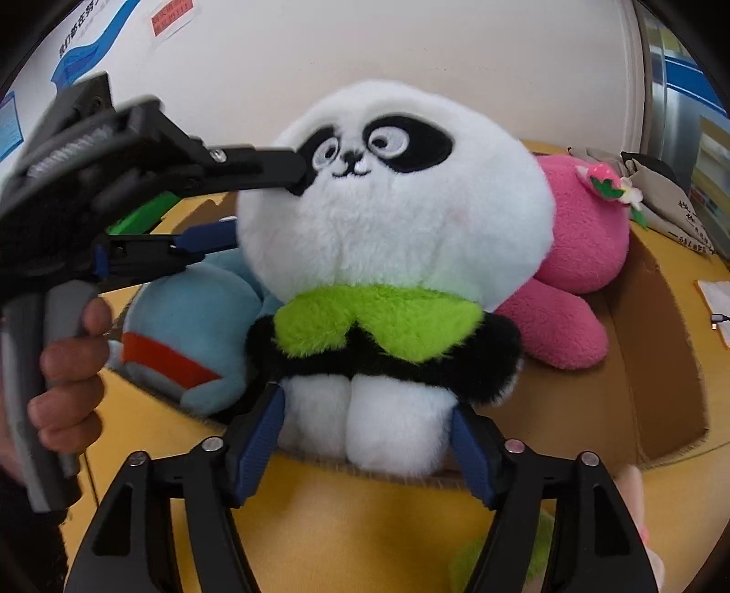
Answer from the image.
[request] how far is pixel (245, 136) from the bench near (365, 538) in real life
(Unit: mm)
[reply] 1059 mm
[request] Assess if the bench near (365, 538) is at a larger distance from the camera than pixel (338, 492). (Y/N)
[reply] N
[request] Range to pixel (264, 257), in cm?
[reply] 12.0 cm
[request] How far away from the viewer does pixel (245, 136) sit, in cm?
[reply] 76.1 cm
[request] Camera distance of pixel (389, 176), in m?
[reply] 0.092 m
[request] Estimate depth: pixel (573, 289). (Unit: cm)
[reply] 19.0 cm
